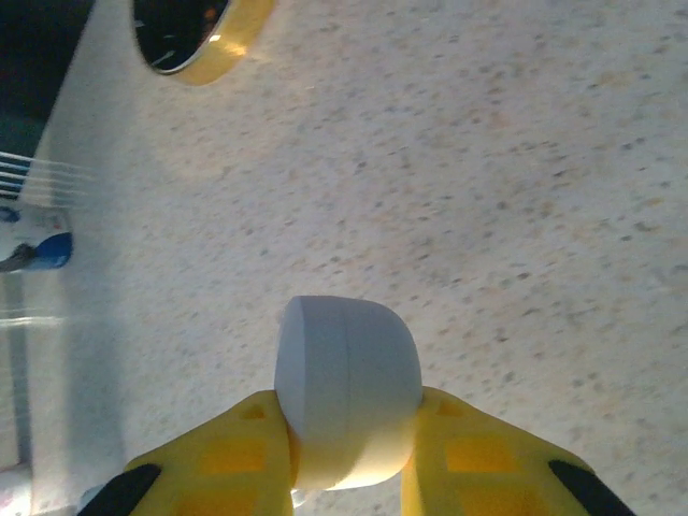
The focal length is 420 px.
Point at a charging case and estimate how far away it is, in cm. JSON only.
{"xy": [345, 366], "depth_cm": 7.9}
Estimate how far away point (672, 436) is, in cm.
11.1
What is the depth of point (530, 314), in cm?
13.6
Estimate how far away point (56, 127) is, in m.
0.471
